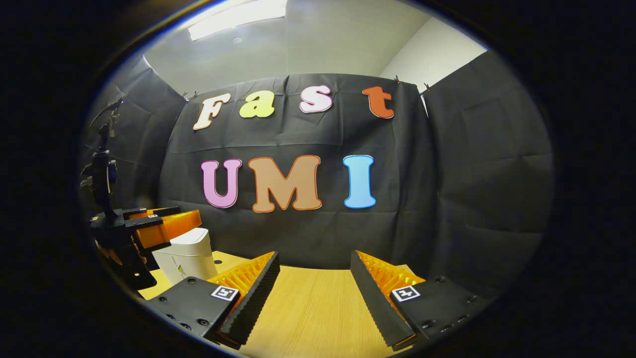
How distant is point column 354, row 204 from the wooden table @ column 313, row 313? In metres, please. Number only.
0.570
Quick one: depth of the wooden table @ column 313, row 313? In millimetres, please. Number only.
391
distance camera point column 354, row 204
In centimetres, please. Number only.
76.6
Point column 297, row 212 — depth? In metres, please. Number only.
0.794
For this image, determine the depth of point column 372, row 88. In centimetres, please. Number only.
81.5
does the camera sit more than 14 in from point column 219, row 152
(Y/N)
Y
